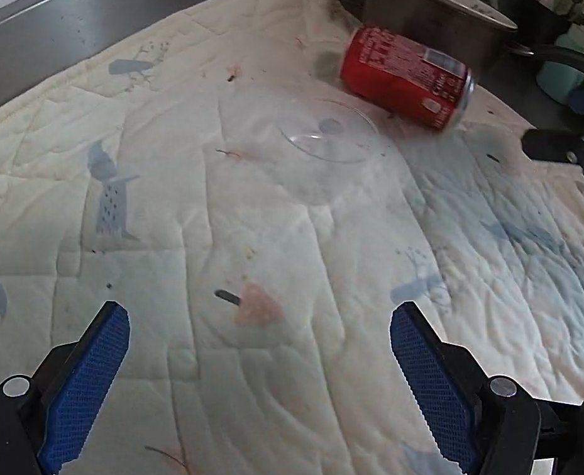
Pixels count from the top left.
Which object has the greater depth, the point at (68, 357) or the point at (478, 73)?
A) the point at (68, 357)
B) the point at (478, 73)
B)

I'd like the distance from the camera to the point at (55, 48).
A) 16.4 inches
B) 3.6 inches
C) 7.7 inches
C)

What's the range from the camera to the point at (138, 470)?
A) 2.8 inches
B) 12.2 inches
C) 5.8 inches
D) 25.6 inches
C)

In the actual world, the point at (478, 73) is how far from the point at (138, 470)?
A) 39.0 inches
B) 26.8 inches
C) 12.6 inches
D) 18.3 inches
D)

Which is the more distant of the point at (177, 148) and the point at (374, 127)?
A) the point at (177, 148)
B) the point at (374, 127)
B)

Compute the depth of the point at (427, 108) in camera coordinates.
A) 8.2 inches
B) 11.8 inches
B)

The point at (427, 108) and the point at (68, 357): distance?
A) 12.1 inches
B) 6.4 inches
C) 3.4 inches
A)

